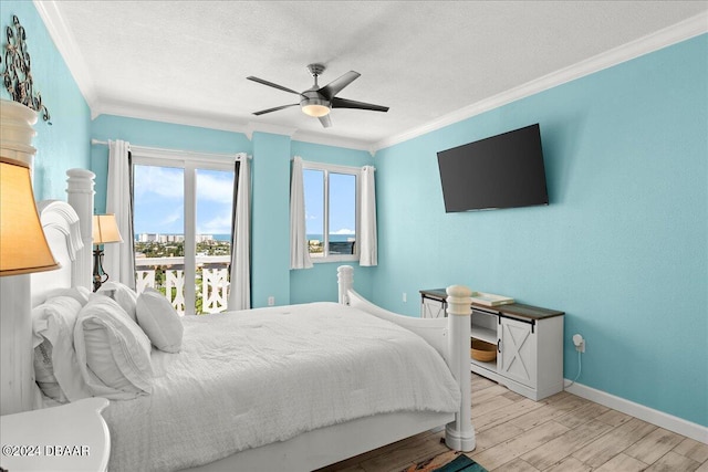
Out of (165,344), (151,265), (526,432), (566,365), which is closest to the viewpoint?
(165,344)

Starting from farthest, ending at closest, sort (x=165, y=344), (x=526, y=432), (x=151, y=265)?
(x=151, y=265), (x=526, y=432), (x=165, y=344)

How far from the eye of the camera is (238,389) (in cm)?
169

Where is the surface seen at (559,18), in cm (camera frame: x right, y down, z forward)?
(131, -139, 239)

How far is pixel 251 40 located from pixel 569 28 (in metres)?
2.18

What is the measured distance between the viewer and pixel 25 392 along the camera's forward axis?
126cm

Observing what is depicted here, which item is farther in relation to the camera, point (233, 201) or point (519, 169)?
point (233, 201)

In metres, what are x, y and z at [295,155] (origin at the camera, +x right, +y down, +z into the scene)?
(-0.80, -1.11, 5.14)

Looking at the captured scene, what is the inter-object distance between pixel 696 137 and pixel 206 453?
3.37m

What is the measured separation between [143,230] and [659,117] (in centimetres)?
499

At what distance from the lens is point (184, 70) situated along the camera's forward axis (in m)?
3.17

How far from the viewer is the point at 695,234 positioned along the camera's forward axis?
246 centimetres

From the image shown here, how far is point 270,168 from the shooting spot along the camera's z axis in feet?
15.6

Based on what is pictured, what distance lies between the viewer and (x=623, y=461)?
7.22ft

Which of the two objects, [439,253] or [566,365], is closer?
[566,365]

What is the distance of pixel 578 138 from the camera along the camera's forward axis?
3.11 metres

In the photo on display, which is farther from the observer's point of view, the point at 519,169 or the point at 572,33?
the point at 519,169

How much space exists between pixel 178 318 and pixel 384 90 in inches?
105

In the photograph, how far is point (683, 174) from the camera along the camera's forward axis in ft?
8.25

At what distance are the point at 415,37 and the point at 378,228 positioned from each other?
3.28 meters

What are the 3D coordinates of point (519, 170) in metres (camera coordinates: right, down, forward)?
(1.52, -0.60, 3.43)

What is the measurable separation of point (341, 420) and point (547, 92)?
319 cm

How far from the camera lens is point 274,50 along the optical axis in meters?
2.81
